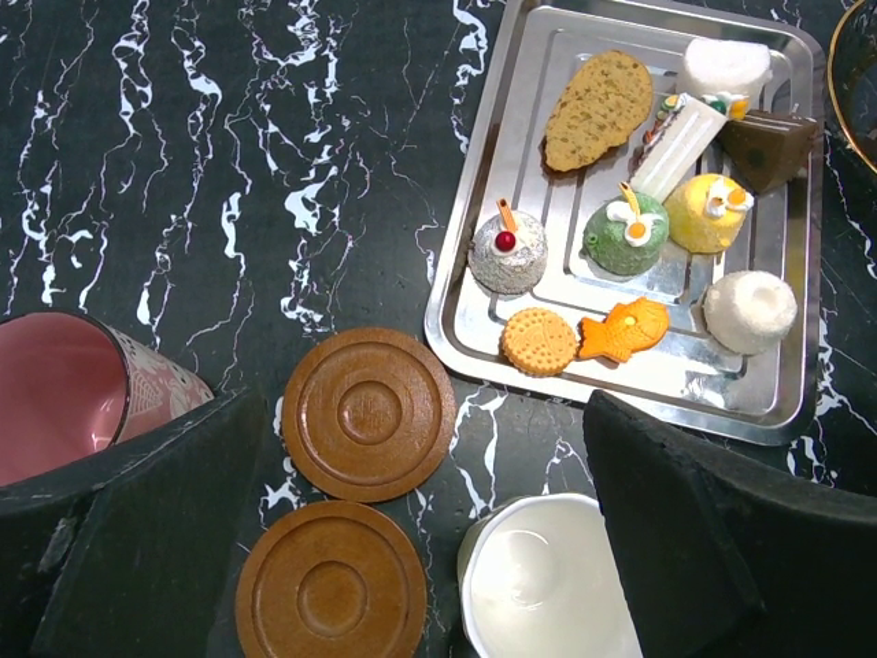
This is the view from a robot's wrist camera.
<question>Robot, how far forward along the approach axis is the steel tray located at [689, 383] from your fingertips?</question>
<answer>12.2 cm ahead.</answer>
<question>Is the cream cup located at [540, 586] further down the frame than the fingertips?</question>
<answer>Yes.</answer>
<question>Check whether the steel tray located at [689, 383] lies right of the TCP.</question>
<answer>yes</answer>
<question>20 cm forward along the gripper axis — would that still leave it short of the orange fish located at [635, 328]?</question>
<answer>no</answer>
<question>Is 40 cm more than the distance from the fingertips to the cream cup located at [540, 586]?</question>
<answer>yes</answer>
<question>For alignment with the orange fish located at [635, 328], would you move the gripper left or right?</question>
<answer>My answer: right.</answer>
